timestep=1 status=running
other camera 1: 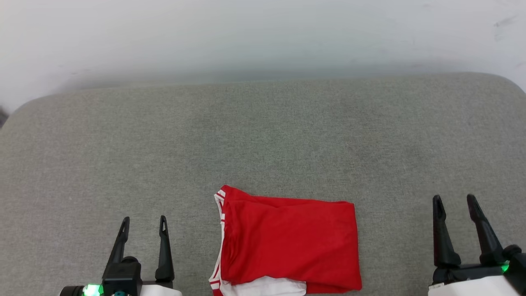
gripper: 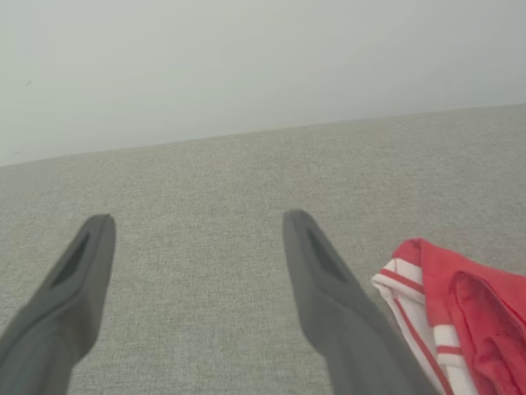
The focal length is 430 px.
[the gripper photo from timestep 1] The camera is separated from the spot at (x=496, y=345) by 179 millimeters.
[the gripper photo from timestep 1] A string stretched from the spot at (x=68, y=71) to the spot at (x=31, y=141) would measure 146 millimeters.
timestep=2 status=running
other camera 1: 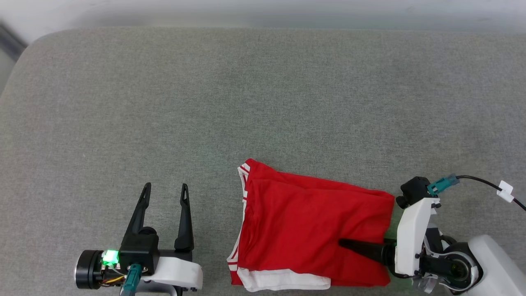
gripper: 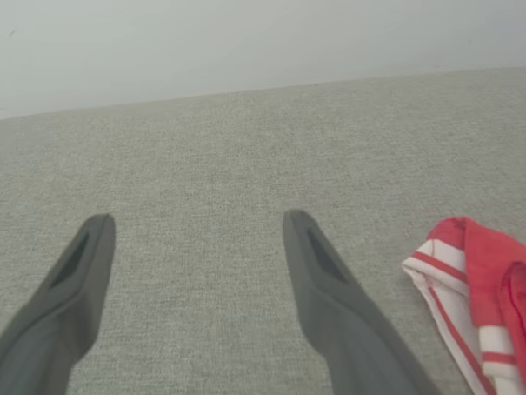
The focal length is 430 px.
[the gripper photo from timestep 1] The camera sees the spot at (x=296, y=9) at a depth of 583 millimeters.
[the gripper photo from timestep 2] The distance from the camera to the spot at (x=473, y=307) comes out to 170 millimeters.
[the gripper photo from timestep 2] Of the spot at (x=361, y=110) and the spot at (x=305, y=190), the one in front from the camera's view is the spot at (x=305, y=190).
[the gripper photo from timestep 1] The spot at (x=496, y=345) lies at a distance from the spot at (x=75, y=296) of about 168 millimeters.
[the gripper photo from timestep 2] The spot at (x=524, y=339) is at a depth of 153 millimeters.
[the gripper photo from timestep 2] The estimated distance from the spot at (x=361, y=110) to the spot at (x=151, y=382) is 272 millimeters.
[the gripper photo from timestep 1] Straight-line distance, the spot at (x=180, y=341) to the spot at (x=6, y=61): 573 millimeters.
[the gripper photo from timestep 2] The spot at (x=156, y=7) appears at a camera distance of 545 millimeters.
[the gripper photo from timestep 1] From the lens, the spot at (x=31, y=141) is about 668 millimeters away.
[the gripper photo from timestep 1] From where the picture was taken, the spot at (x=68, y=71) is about 610 millimeters away.
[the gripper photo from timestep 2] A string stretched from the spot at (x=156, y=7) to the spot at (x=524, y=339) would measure 544 millimeters.
